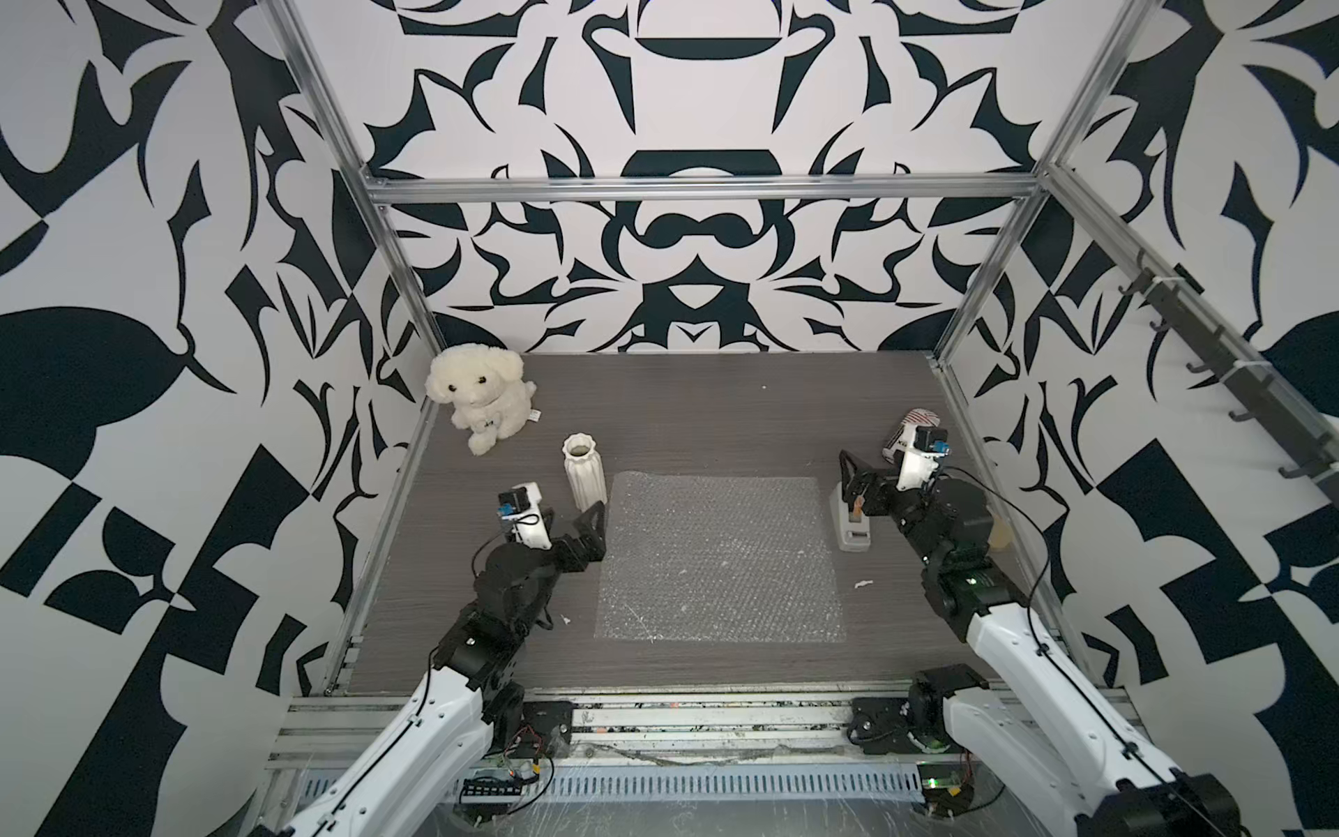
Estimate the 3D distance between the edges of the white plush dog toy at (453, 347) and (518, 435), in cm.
22.2
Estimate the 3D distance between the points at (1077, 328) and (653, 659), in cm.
87.5
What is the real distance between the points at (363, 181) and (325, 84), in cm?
14.8
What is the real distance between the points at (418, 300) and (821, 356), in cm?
91.4
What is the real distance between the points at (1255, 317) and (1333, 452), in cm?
17.8
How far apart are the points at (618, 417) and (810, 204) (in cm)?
55.9
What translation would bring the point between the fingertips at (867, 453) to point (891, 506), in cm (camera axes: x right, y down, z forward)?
-0.3, 6.5, -9.5
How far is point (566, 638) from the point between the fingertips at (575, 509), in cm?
21.5
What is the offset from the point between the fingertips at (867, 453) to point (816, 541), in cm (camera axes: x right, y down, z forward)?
-4.4, 16.8, 12.7
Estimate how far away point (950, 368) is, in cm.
127.6
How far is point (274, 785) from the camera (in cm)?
72.1
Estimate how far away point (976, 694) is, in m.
0.643
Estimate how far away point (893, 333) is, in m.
1.227
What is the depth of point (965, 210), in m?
1.009
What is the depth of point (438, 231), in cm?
101.8
